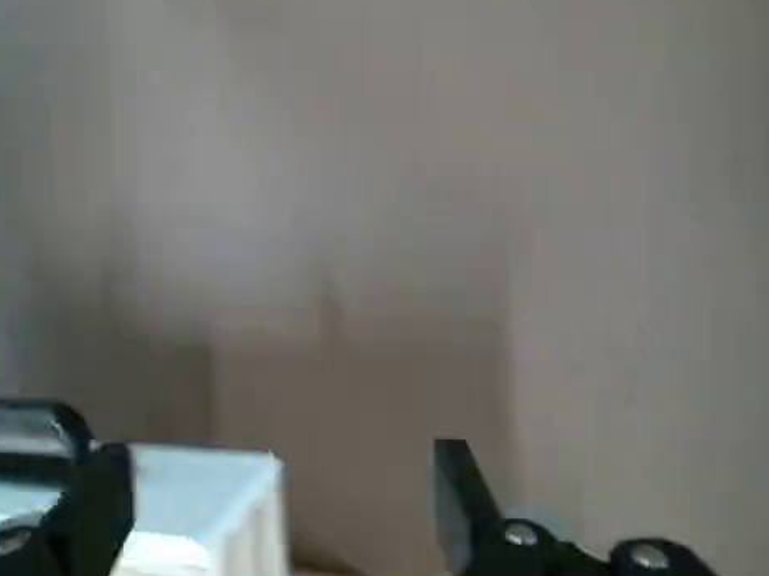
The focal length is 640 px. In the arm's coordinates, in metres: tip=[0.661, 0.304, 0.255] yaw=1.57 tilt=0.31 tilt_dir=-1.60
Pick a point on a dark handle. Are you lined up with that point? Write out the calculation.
Dark handle: at (48, 413)
Spot straight below the gripper: (435, 278)
Error right in the picture ≈ -0.163 m
Error up in the picture ≈ -0.048 m
Picture right, in the arm's axes = (cos(yaw), sin(yaw)) = (cos(1.57), sin(1.57)) = (0.001, 1.000)
Picture up, in the arm's axes = (-sin(yaw), cos(yaw)) = (-1.000, 0.001)
Move = error right · picture right + error up · picture up = -0.163 · (0.001, 1.000) + (-0.048) · (-1.000, 0.001) = (0.048, -0.163) m
Target = tip + move = (0.661, 0.304) + (0.048, -0.163) = (0.709, 0.141) m
Length of the move = √(0.048² + (-0.163)²) = 0.170 m
Lined up (within 0.02 m)? 0.170 ≥ 0.02, so no
